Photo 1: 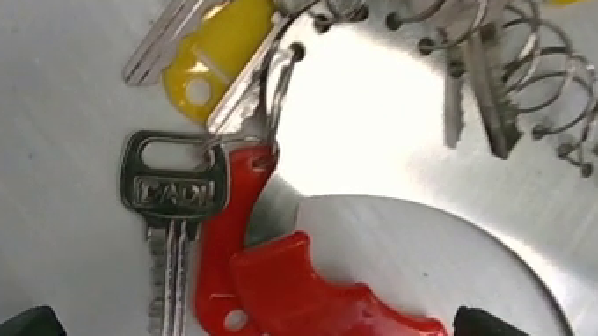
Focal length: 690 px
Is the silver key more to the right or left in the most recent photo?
left
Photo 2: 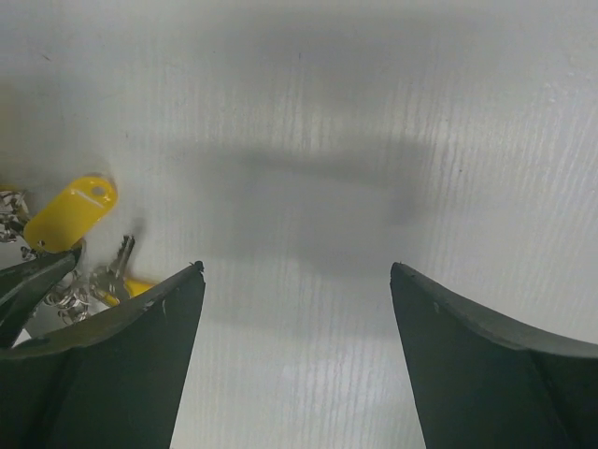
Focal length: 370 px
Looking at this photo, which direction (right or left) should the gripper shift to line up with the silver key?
left
